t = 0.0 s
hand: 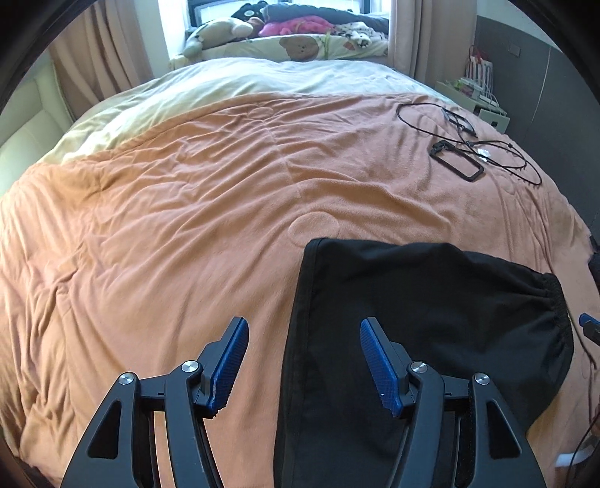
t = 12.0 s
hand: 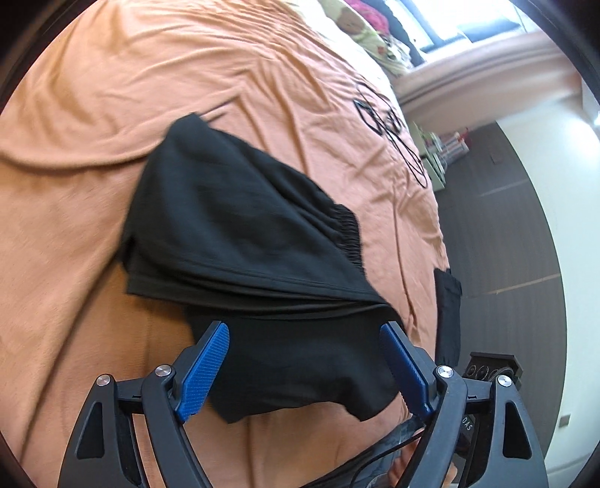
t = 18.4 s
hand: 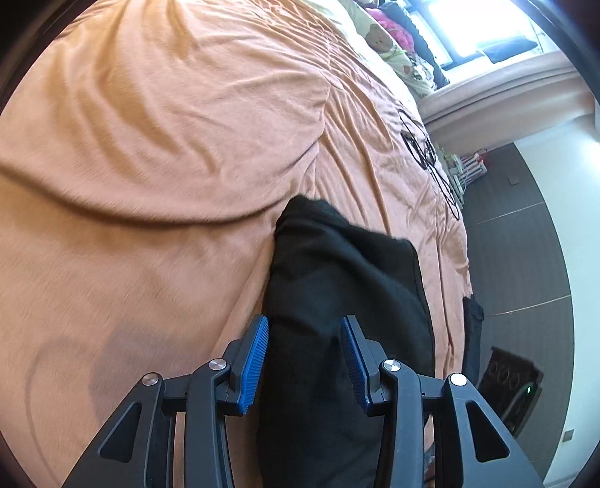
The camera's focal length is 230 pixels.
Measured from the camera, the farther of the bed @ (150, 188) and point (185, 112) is point (185, 112).
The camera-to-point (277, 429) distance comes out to 0.10 m.
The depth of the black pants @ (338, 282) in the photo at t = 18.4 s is 0.14 m.
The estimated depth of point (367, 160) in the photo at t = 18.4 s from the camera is 0.31 m.
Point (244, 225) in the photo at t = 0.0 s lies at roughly 0.26 m from the camera.
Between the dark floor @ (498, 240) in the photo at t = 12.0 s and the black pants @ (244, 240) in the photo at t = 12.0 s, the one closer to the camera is the black pants.
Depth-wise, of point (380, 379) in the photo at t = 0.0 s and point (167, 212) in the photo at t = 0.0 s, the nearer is point (380, 379) in the photo at t = 0.0 s.
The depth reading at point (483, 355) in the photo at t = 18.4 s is 1.11 m.
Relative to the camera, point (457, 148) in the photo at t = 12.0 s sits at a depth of 1.31 m.
